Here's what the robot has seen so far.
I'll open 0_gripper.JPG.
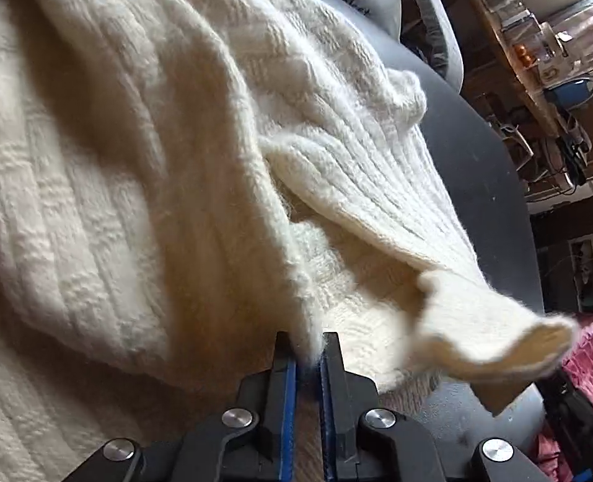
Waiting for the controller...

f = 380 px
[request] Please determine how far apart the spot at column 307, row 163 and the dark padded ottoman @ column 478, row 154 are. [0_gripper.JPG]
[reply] Around 0.450 meters.
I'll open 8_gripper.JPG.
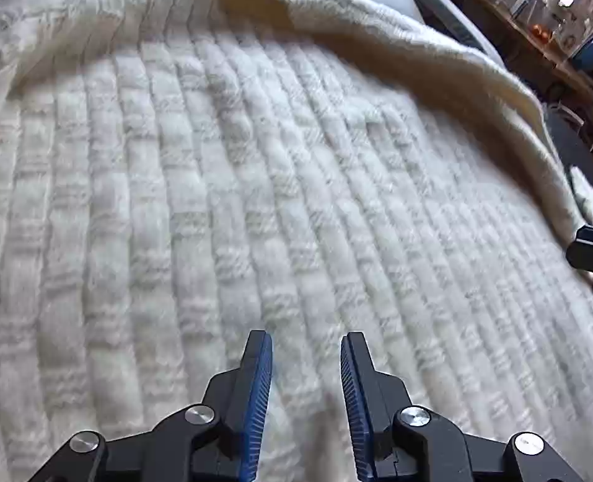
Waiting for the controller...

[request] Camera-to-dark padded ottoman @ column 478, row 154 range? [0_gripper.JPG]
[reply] Around 0.504 meters.
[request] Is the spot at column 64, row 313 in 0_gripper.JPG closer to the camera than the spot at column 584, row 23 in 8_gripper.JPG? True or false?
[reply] True.
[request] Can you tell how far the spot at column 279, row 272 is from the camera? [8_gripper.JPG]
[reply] Around 0.143 meters.
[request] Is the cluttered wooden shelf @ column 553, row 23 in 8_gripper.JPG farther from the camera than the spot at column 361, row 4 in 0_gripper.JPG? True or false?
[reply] True.
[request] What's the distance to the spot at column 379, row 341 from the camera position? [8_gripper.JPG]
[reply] Around 0.142 meters.
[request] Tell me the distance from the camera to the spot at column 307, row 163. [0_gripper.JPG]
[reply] Around 0.151 meters.
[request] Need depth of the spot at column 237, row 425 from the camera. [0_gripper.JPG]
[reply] Around 0.072 meters.
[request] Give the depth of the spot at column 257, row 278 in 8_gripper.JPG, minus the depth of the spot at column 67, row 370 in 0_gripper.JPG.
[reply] 0.036 meters.
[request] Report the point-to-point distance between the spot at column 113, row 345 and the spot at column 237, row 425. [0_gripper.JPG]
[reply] Around 0.048 meters.
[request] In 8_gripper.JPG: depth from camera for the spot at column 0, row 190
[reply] Around 0.112 meters.
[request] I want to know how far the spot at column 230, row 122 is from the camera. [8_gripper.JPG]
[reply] Around 0.172 meters.
